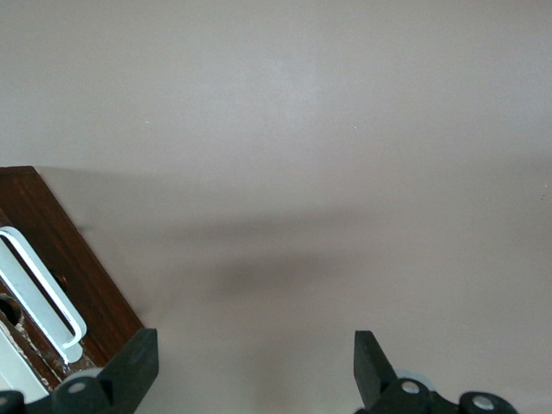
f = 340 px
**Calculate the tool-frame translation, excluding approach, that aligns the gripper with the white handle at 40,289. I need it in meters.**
To center the white handle at 40,289 on the tool axis, the gripper moves 0.285 m to the left and 0.086 m down.

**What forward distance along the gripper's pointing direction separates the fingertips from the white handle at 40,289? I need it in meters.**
The white handle at 40,289 lies ahead of the gripper tips, along the gripper axis, by 0.243 m.

